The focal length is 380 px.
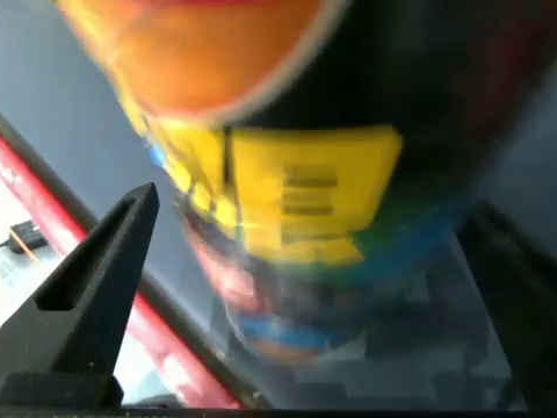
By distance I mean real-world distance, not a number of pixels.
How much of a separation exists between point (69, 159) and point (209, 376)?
0.478 ft

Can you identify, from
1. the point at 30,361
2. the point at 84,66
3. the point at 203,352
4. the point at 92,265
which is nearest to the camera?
the point at 30,361

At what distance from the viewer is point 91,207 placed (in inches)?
7.71

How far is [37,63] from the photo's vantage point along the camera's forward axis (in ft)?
0.873

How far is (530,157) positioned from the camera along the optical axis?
19.4 centimetres

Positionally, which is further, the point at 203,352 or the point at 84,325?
the point at 203,352

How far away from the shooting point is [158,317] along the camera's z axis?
169 millimetres

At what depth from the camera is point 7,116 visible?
0.770ft

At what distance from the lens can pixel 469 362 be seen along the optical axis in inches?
5.86

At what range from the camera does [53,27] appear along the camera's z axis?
0.939 ft

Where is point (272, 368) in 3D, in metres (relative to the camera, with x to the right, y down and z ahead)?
(-0.003, 0.065, 0.154)

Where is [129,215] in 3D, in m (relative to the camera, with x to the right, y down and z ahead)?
(-0.040, 0.002, 0.102)

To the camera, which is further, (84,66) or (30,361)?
(84,66)

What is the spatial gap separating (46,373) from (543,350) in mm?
94

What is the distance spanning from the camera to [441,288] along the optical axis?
16.3cm

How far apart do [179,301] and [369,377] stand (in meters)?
0.087

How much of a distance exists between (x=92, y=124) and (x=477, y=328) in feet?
0.760

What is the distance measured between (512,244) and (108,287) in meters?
0.096

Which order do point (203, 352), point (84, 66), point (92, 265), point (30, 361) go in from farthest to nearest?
point (84, 66), point (203, 352), point (92, 265), point (30, 361)

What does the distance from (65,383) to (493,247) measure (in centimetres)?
9.5

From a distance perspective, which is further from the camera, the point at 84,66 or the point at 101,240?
the point at 84,66

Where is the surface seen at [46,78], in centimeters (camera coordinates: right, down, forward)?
(-15.8, -8.9, 25.6)

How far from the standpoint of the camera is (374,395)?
0.147 metres
